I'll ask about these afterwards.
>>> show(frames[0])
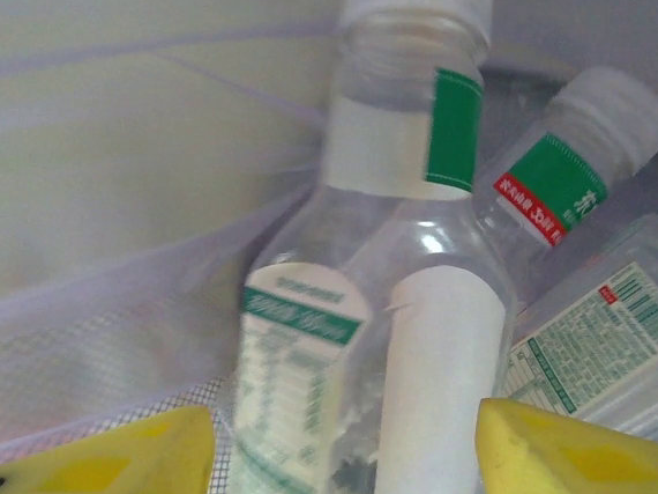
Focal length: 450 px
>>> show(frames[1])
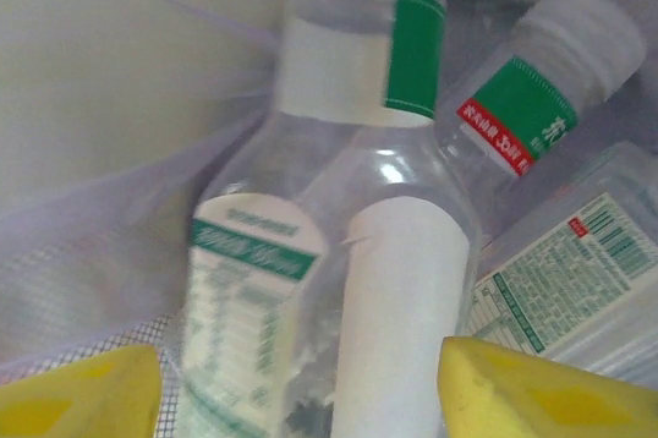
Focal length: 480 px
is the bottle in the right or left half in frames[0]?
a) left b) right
b
